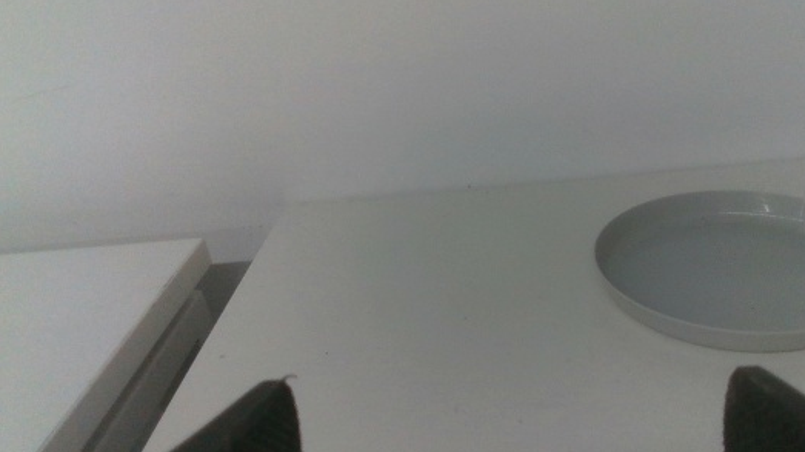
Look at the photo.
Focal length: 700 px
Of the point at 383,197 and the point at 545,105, the point at 545,105 is higher.
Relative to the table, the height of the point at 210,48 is 152 mm.
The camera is 268 mm above the table.
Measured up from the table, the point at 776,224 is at 0 mm.
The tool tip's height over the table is 183 mm.
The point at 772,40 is 109 mm above the table.
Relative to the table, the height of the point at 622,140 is 33 mm.
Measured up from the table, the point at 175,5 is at 188 mm.
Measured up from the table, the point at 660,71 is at 93 mm.
